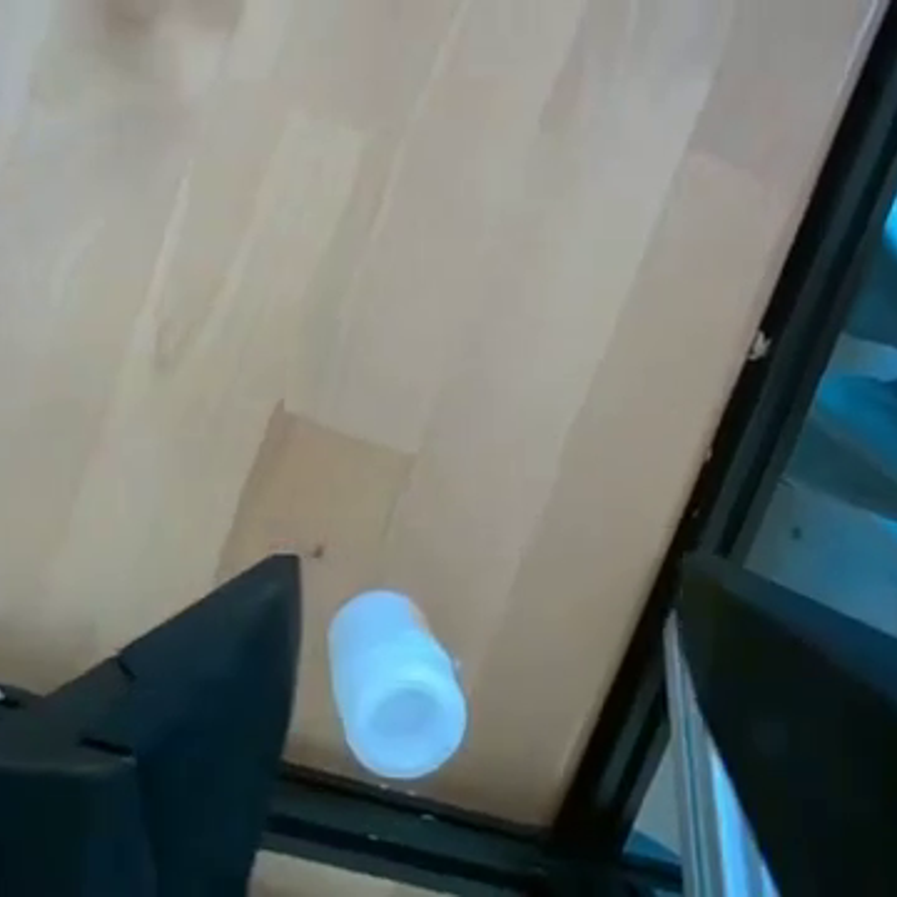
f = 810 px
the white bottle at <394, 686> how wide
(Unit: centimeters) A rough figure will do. 3 cm
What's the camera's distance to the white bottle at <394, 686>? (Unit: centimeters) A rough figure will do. 21 cm
